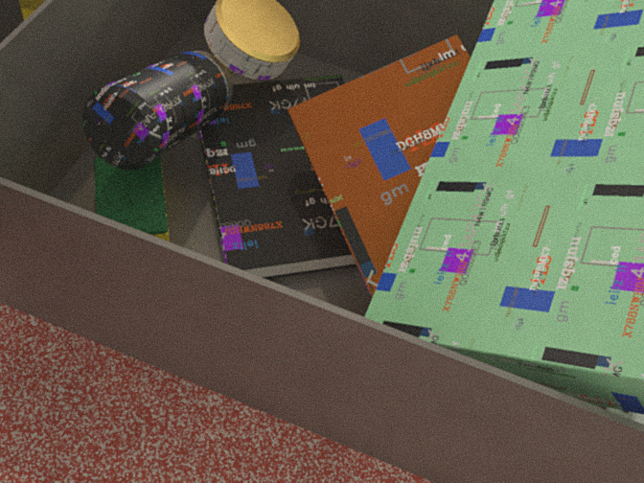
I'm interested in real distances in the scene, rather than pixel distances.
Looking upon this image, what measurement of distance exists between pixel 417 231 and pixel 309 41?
35.4cm

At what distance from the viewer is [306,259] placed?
0.649 meters

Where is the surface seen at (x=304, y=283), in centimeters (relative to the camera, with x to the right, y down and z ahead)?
(-1.5, 3.6, 66.2)

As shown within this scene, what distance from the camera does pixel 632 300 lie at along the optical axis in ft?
1.427

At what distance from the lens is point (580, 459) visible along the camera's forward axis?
1.535 feet

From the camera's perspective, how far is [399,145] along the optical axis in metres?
0.627

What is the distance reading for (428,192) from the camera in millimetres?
563

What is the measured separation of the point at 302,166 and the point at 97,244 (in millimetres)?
259

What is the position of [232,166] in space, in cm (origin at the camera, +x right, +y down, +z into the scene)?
(-8.1, -6.8, 70.4)

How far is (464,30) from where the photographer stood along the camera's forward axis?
74.4 cm

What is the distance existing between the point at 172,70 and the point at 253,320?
0.254 metres

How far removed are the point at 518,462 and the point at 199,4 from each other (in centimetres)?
58.8

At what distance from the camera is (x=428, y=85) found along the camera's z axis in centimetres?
64.3

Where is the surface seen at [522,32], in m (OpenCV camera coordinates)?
(0.155, -0.162, 0.602)

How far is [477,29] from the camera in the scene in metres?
0.738

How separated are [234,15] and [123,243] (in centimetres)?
29.5

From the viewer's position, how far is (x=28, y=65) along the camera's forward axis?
59.8cm

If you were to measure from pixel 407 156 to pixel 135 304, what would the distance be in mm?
242
